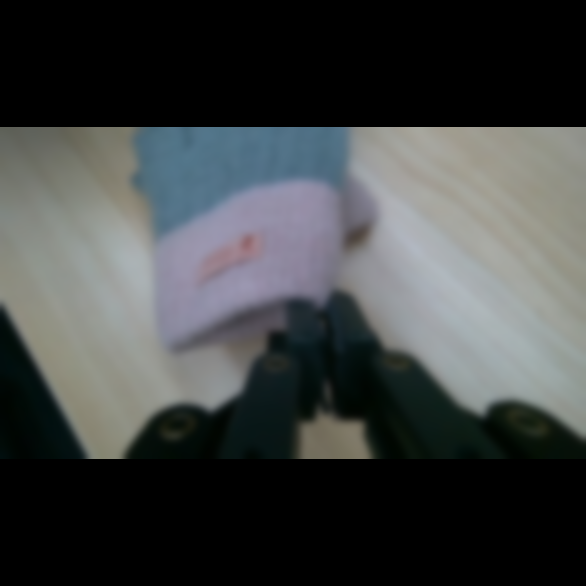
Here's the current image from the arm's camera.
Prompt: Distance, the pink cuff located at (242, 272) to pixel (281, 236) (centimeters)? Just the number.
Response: 2.5

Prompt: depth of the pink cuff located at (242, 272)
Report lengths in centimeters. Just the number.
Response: 11.2

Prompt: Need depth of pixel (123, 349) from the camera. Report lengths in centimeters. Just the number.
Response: 15.9

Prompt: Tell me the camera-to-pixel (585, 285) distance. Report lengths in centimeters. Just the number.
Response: 15.2

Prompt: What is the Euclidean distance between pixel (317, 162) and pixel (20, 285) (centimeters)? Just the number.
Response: 18.1

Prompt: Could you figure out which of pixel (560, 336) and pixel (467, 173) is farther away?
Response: pixel (467, 173)

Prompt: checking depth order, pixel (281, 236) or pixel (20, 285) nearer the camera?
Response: pixel (281, 236)

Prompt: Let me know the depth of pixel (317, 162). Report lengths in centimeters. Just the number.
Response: 13.6

